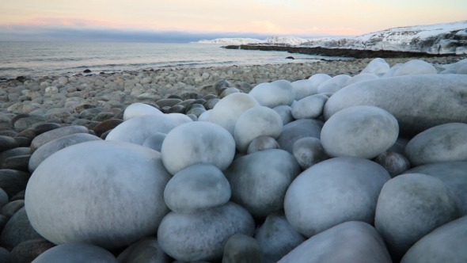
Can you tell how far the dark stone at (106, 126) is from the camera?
3.02 m.
